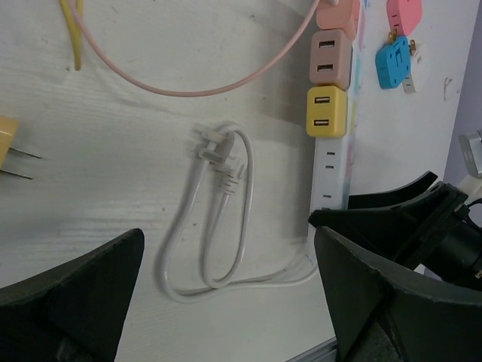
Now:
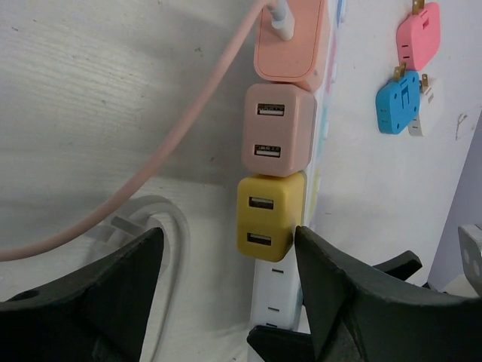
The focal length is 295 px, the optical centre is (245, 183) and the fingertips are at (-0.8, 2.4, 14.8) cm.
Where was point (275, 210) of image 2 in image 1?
[330, 102]
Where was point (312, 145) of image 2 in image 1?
[351, 77]
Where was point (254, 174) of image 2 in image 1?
[317, 84]
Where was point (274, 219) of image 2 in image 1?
[330, 108]
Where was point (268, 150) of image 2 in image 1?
[325, 68]
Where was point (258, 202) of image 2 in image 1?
[320, 100]
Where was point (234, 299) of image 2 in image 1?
[295, 214]
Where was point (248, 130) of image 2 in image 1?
[313, 58]
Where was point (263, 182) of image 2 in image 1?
[323, 87]
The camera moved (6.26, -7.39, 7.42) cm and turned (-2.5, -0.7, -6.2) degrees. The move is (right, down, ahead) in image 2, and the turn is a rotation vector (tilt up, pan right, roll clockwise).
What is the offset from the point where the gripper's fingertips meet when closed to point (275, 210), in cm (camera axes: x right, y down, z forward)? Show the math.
Same point in image 1: (330, 102)
Lens distortion: small
Corrected for the turn = (330, 102) rotated by (2.5, 0.7, 6.2) degrees = (344, 98)
Shift in y = 98 - 210 = -112 px
Pixels from centre = 98 - 183 = -85 px
Depth = (focal length · move down - pixels from centre · move ahead) / shift = (295 · (-7.39) - (-85) · 7.42) / (-112) = (-2180.05 - (-630.7)) / (-112) = -1549.35 / (-112) = 13.8 cm
Right of the camera = (x - centre x) · depth / focal length = (275 - 245) · 13.8 / 295 = 1.4 cm
Down from the camera = (y - centre y) · depth / focal length = (210 - 183) · 13.8 / 295 = 1.3 cm
Offset = (right, down, depth) - fingertips = (1.4, 1.3, 13.8) - (-0.8, 2.4, 14.8) = (2.2, -1.1, -1.0) cm
Is that point where the fingertips would close? maybe
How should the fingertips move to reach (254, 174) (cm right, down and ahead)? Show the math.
Same point in image 1: (317, 84)
Lens distortion: small
Corrected for the turn = (317, 84) rotated by (2.5, 0.7, 6.2) degrees = (333, 78)
Shift in y = 78 - 174 = -96 px
Pixels from centre = 78 - 183 = -105 px
Depth = (focal length · move down - pixels from centre · move ahead) / shift = (295 · (-7.39) - (-105) · 7.42) / (-96) = (-2180.05 - (-779.1)) / (-96) = -1400.95 / (-96) = 14.6 cm
Right of the camera = (x - centre x) · depth / focal length = (254 - 245) · 14.6 / 295 = 0.4 cm
Down from the camera = (y - centre y) · depth / focal length = (174 - 183) · 14.6 / 295 = -0.4 cm
Offset = (right, down, depth) - fingertips = (0.4, -0.4, 14.6) - (-0.8, 2.4, 14.8) = (1.2, -2.8, -0.2) cm
Is that point where the fingertips would close? no
